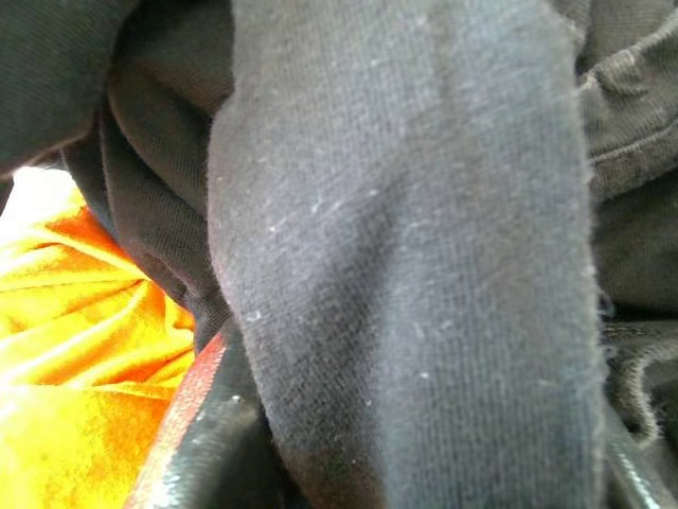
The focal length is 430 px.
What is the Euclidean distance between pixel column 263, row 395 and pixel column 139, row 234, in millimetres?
57 millimeters
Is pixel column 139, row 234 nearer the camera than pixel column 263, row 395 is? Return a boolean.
false
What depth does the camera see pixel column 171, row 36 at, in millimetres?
73 millimeters
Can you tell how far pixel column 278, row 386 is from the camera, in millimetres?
59 millimeters
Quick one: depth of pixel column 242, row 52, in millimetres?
63 millimeters
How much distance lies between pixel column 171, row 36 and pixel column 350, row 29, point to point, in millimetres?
35 millimeters
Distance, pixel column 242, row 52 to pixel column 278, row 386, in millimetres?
48 millimeters
